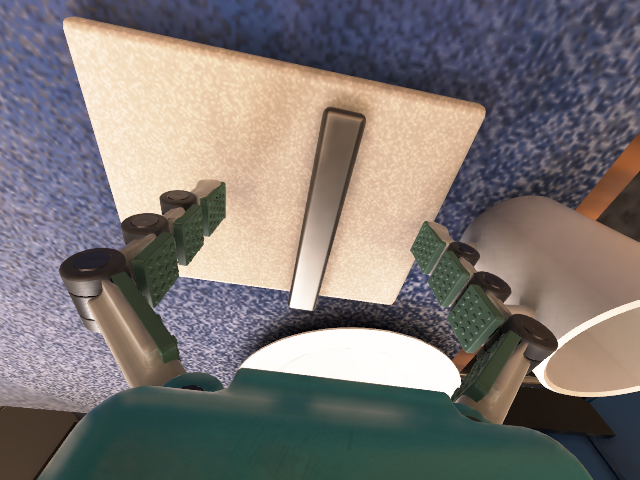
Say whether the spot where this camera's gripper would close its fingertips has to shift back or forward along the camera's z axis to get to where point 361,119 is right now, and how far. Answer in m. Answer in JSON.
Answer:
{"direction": "back", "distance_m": 0.018}

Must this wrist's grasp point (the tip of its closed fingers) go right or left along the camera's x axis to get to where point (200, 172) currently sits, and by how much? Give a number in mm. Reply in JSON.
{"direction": "left", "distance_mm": 77}

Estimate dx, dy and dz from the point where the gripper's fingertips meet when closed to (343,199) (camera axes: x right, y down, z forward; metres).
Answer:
(0.012, -0.013, 0.007)

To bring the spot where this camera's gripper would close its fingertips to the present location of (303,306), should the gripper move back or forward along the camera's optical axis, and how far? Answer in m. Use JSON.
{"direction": "forward", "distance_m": 0.059}

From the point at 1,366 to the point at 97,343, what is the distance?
14.8cm

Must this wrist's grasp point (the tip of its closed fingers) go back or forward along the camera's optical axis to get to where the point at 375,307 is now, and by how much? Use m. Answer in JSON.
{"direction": "forward", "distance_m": 0.088}

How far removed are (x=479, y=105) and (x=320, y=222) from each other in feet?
0.36

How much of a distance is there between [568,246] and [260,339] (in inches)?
10.08

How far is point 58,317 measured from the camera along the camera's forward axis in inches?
9.84

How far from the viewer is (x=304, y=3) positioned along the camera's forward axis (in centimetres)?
12.1

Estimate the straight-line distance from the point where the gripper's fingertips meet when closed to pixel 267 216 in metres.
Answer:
0.04

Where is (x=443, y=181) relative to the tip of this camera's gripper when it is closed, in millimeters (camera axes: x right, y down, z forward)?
(74, -24, 7)

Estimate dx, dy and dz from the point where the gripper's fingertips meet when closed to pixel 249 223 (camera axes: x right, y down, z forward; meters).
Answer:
(-0.052, 0.001, 0.025)

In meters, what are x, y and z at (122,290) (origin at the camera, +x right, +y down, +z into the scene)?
(-0.053, 0.014, 0.067)

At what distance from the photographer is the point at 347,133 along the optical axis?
134 millimetres

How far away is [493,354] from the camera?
2.96 inches

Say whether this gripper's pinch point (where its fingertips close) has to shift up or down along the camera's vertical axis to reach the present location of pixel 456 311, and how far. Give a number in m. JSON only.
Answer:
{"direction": "down", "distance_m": 0.044}

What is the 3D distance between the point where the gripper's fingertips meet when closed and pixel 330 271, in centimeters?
6.2

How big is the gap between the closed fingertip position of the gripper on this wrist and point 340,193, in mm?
19

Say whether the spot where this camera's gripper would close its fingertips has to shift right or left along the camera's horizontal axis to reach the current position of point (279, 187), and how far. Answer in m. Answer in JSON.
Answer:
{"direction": "left", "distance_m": 0.029}
